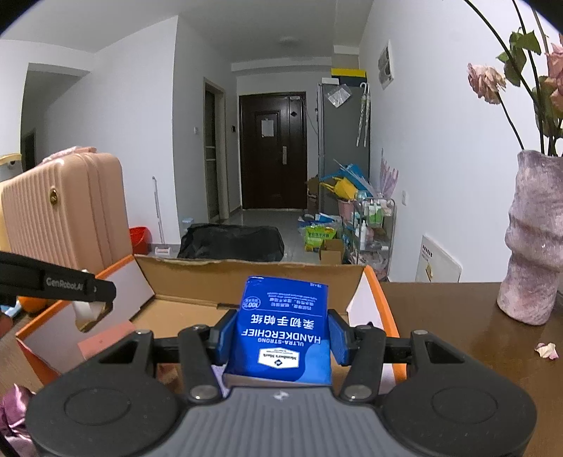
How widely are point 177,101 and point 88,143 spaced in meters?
1.309

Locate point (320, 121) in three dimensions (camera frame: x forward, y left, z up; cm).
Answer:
(245.9, -39.5, 137.9)

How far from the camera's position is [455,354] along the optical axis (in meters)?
0.069

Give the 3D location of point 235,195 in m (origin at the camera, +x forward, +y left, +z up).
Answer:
(4.349, 0.797, 0.995)

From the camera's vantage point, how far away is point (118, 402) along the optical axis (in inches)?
1.75

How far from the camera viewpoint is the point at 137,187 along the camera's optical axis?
2464mm

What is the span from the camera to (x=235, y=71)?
3.575m

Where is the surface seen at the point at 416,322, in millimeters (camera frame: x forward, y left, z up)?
(291, -169, -86)

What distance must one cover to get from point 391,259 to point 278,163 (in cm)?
316.0

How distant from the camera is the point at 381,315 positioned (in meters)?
0.205

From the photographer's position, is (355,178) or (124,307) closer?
(124,307)

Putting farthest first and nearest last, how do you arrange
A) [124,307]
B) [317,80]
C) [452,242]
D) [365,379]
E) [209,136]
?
[317,80] → [209,136] → [452,242] → [124,307] → [365,379]

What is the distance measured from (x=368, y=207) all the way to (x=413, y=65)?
0.958m

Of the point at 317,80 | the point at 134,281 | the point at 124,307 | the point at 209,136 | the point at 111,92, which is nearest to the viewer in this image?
the point at 124,307

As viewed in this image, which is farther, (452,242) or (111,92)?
(111,92)

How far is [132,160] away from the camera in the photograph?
2.355 metres

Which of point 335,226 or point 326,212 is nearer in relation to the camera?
point 335,226

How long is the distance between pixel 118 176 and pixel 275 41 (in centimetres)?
371.5

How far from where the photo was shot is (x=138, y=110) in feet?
7.055

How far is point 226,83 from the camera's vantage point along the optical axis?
11.266 feet

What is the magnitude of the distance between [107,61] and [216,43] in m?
1.520

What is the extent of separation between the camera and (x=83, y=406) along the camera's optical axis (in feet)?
0.127

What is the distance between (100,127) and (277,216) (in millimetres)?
3011
